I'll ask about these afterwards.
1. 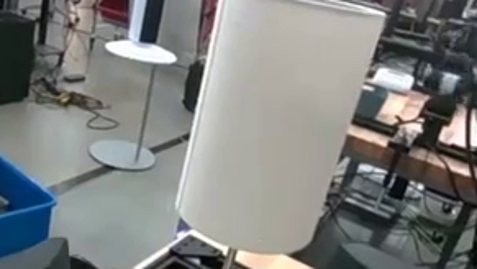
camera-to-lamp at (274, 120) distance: 49 centimetres
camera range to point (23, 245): 203 centimetres
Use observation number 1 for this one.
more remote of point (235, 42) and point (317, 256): Point (317, 256)
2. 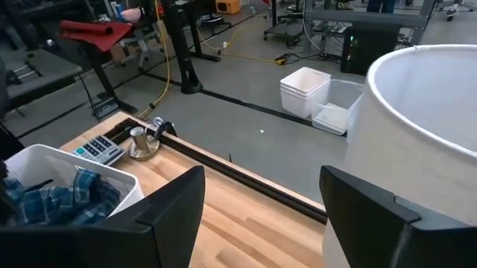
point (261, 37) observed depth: 400 centimetres
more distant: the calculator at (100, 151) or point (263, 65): Point (263, 65)
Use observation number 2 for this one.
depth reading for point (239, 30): 441 centimetres
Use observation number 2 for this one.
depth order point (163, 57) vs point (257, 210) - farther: Point (163, 57)
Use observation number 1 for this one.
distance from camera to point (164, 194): 287 centimetres
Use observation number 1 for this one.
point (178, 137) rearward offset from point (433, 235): 99 centimetres
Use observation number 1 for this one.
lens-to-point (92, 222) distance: 240 centimetres
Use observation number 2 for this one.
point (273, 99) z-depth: 254 centimetres
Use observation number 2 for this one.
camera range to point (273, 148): 196 centimetres
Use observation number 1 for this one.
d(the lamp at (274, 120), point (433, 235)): 248 centimetres
